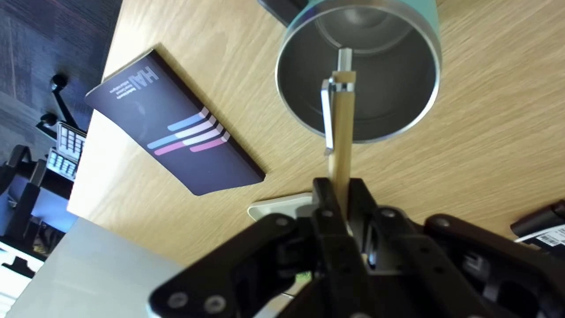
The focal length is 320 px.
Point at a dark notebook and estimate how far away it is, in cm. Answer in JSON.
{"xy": [146, 100], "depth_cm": 38.2}
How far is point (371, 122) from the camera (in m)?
0.215
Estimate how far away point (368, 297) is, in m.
0.075
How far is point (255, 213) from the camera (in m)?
0.533
